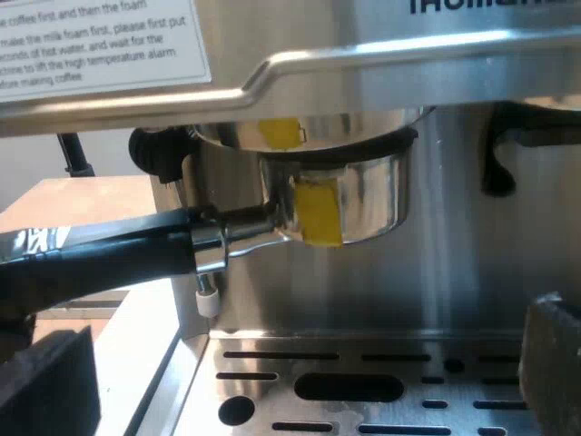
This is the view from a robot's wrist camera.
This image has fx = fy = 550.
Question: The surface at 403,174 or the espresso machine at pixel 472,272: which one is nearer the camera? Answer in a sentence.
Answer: Depth-wise, of the surface at 403,174 and the espresso machine at pixel 472,272, the nearer is the surface at 403,174.

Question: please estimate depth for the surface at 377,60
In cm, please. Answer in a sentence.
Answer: The camera sees the surface at 377,60 at a depth of 13.6 cm.

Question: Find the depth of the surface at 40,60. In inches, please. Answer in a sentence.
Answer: Measured from the camera, the surface at 40,60 is 5.8 in away.

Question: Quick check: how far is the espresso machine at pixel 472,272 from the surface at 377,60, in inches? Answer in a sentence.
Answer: As the crow flies, the espresso machine at pixel 472,272 to the surface at 377,60 is 7.2 in.

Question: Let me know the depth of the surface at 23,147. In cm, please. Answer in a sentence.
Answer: The z-distance from the camera to the surface at 23,147 is 112.7 cm.

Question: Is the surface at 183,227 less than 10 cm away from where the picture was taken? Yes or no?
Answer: no

